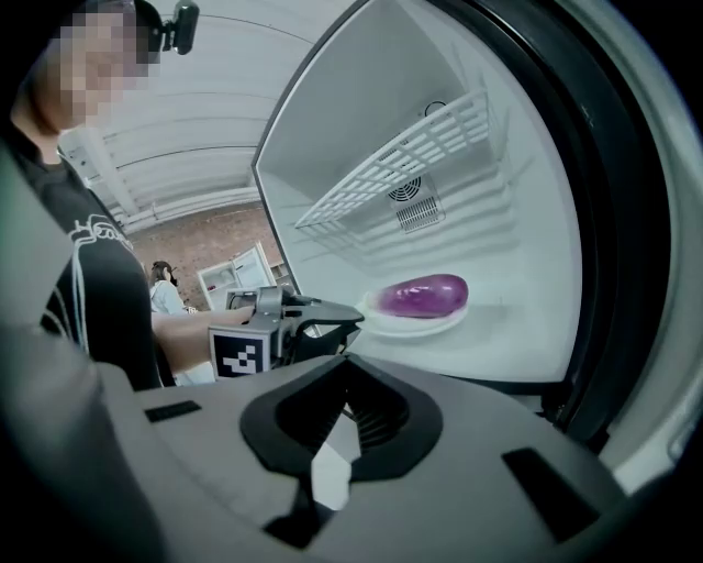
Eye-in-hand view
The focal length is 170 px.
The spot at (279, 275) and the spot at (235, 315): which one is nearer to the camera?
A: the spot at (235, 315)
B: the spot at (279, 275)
A

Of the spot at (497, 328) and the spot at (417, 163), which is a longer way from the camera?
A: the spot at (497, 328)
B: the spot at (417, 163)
B

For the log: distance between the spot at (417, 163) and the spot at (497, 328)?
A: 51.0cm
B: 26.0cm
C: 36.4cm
B

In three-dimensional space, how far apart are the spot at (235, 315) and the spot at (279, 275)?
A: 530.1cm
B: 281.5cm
B

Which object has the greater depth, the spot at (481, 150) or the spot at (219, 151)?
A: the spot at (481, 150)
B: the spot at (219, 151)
B

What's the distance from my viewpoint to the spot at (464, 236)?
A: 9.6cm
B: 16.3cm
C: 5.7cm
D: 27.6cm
D

